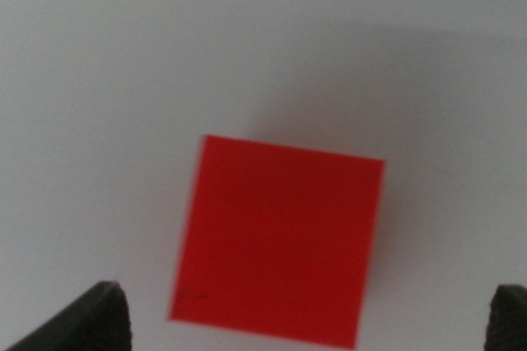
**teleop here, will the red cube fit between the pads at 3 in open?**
Yes.

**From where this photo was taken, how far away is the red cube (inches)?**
Approx. 6.3 in.

